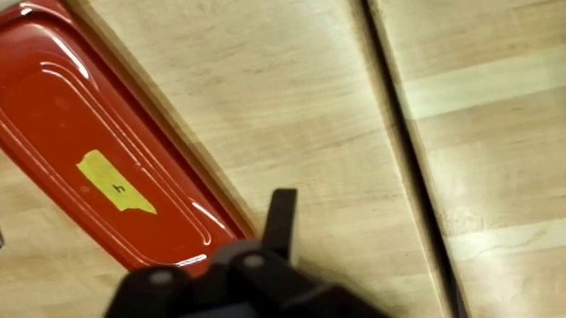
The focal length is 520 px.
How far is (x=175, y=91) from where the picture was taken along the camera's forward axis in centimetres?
33.7

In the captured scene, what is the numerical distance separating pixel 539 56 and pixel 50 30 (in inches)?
11.01

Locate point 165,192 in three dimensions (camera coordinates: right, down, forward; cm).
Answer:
(-8.0, 2.3, 37.3)

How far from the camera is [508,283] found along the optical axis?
379 millimetres

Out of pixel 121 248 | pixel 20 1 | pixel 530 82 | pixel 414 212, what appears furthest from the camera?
pixel 121 248

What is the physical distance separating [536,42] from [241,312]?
0.24 metres

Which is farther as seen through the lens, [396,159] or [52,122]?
[52,122]

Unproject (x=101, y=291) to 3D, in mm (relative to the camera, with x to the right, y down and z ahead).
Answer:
(-155, 115, 474)

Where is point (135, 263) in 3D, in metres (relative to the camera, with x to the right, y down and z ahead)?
(-0.113, 0.081, 0.420)

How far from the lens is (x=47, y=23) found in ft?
1.04

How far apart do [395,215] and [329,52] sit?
0.424ft

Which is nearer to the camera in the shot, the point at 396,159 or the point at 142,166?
the point at 396,159

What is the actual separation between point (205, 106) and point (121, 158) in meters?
0.07

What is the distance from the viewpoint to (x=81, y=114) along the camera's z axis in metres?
0.35

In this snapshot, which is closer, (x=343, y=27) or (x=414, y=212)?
(x=343, y=27)

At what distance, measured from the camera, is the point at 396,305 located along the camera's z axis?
0.41 metres

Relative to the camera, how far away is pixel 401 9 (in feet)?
0.91

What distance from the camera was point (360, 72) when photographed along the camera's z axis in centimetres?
30.3

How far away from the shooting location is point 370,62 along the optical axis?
300mm

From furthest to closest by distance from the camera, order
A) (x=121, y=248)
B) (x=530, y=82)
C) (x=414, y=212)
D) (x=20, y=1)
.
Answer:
(x=121, y=248), (x=414, y=212), (x=20, y=1), (x=530, y=82)

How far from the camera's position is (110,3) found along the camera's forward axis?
0.31m

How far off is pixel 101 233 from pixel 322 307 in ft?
1.14

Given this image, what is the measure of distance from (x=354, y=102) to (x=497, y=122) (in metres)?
0.09
